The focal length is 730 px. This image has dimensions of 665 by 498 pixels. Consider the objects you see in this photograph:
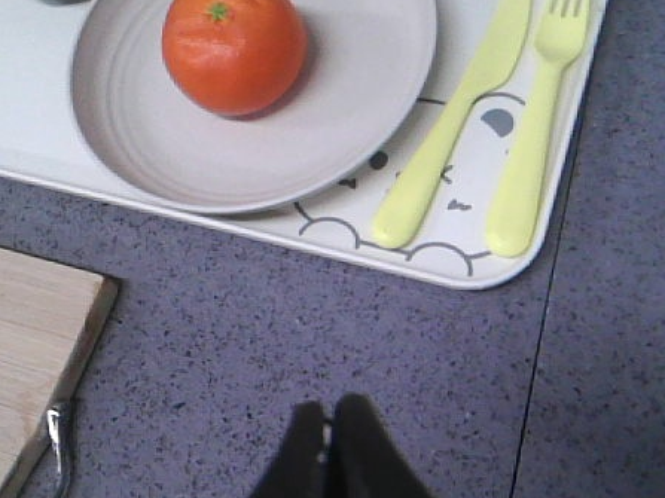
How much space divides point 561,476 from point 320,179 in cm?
17.3

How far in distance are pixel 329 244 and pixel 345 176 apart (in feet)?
0.119

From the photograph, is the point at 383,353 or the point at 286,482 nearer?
the point at 286,482

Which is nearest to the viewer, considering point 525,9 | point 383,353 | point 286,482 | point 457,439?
point 286,482

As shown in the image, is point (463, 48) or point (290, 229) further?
point (463, 48)

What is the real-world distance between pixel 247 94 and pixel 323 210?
0.068 metres

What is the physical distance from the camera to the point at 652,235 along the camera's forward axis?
1.101 ft

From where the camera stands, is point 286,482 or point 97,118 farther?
point 97,118

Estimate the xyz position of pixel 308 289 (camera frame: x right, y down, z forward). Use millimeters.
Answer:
(-12, 19, 354)

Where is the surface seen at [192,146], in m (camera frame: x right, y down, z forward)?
(-0.076, -0.055, 0.396)

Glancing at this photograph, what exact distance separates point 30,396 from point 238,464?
10.3 cm

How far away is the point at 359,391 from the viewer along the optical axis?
0.330 meters

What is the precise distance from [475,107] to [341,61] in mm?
79

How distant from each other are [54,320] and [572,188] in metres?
0.256

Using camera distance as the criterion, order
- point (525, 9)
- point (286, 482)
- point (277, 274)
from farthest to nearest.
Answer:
point (525, 9), point (277, 274), point (286, 482)

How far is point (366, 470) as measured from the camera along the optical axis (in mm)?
89

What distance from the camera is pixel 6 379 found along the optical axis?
34.5 cm

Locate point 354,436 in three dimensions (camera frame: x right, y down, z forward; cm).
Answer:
(0.3, 2.5, 9.8)

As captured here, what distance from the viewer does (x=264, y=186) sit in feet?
1.235

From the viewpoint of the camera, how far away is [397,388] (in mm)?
327

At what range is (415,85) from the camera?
360mm

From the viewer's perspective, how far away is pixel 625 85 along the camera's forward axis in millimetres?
368

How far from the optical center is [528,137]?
353 millimetres
